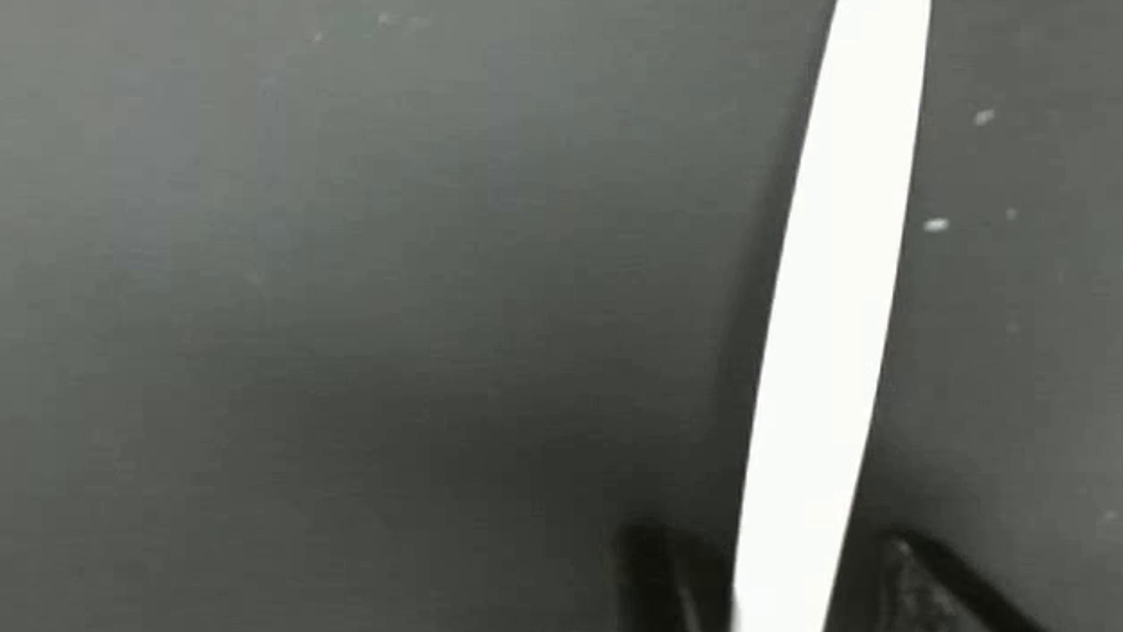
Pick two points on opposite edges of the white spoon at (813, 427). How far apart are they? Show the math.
Actual size ≈ 1.4 cm
Endpoints: (751, 422), (868, 433)
Apparent size = √((868 − 751)² + (433 − 422)²) = 118 px
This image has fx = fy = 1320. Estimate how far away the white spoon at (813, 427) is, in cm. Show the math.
Distance from the camera = focal length × actual size / apparent size = 1320 × 1.4 / 118 = 15.7 cm
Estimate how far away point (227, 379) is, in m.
0.172
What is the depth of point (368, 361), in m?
0.170
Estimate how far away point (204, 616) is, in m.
0.183
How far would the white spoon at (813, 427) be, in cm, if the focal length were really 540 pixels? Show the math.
Distance from the camera = focal length × actual size / apparent size = 540 × 1.4 / 118 = 6.4 cm
